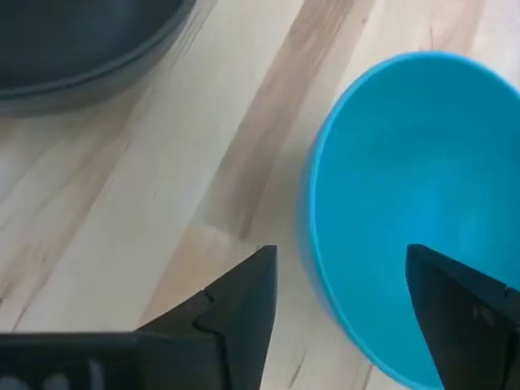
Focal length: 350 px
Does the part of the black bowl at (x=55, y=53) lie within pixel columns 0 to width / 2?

yes

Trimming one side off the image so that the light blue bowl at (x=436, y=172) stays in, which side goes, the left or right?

left

